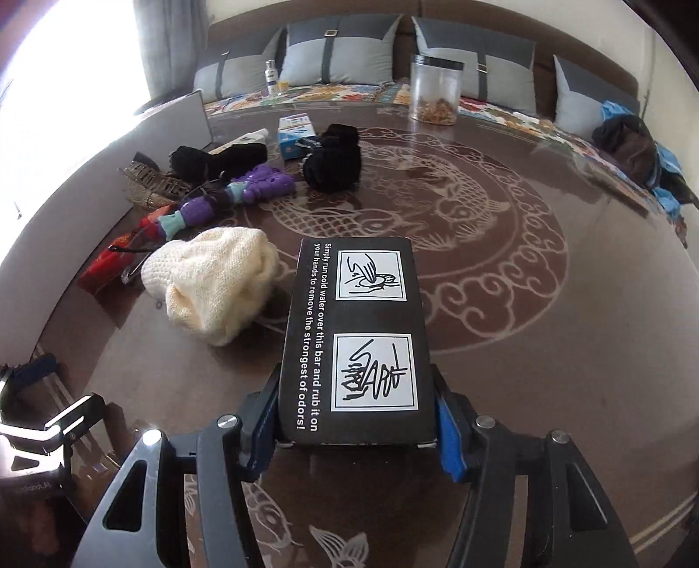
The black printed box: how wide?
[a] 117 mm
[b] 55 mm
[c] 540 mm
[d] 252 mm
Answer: b
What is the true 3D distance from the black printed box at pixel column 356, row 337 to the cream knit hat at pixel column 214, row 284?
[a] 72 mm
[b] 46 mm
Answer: a
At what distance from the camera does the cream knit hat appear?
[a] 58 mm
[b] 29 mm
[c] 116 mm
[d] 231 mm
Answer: c
